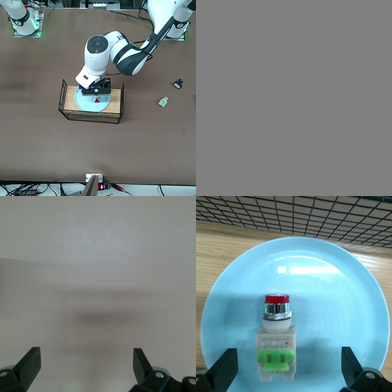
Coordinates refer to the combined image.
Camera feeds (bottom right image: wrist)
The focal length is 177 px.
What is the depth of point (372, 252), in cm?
20.2
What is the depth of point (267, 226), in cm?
17.6
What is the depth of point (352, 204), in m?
0.118
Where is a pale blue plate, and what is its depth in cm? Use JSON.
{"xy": [346, 306], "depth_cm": 19.3}
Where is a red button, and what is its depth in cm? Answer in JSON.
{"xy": [276, 338], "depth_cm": 16.1}
